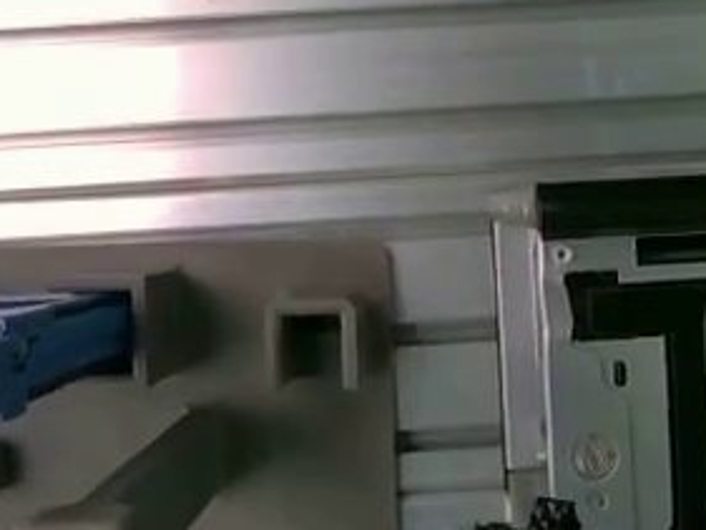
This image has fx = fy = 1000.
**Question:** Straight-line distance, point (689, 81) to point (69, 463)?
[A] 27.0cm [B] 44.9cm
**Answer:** [A] 27.0cm

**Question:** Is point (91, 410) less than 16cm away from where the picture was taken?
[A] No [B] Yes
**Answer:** [A] No

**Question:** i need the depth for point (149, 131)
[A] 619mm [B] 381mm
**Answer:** [B] 381mm

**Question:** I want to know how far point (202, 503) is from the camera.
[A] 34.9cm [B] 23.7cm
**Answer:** [A] 34.9cm

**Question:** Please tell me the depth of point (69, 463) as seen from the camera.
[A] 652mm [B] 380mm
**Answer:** [B] 380mm

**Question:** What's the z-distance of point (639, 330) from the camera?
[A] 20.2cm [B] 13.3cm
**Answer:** [A] 20.2cm

